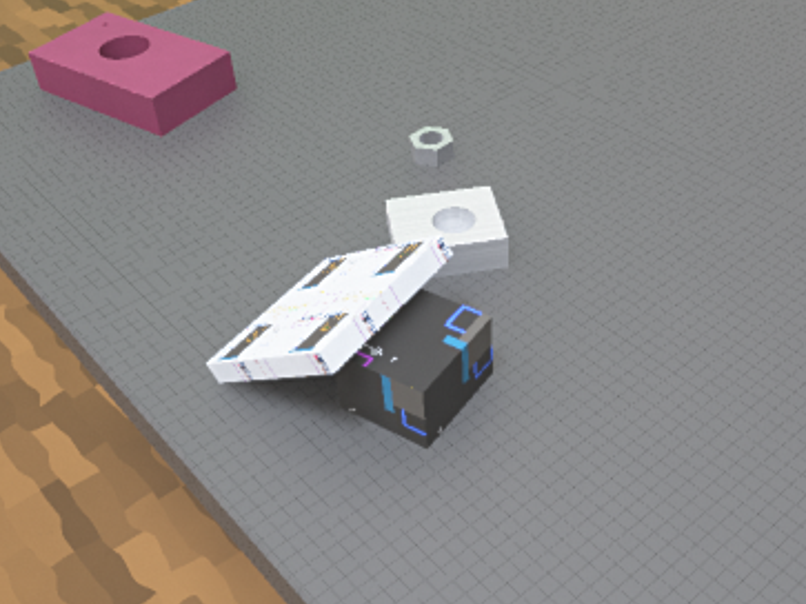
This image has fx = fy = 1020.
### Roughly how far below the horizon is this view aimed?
41°

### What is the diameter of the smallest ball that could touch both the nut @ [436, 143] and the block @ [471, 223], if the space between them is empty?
2.3 inches

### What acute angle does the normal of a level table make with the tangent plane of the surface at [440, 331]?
90°

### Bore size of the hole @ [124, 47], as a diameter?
1.5 inches

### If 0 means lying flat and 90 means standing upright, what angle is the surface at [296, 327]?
31°

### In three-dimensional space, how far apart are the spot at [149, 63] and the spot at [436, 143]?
8.7 inches

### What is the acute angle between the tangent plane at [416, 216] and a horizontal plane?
0°

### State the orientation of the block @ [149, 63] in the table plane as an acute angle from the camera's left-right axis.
36°

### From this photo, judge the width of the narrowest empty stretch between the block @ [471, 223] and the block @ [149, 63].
7.9 inches

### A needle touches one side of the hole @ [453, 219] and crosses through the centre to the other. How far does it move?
1.0 inches

